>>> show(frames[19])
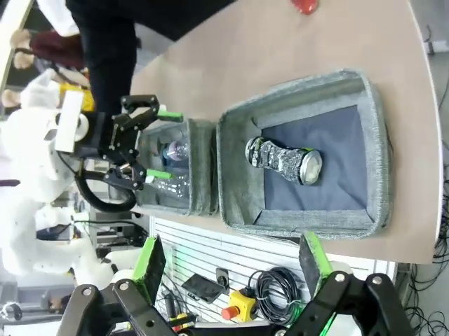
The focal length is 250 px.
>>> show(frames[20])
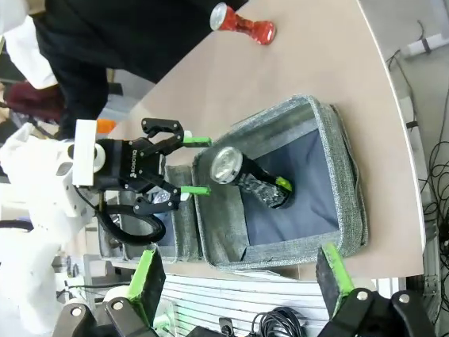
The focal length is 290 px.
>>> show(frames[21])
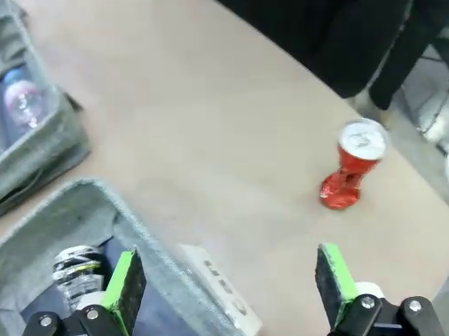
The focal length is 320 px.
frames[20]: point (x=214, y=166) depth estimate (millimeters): 412
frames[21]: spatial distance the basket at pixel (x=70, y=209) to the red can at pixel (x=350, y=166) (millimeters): 298
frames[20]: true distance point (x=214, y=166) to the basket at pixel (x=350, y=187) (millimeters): 191
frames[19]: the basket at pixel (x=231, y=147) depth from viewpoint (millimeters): 492
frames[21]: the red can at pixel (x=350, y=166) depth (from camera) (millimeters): 292
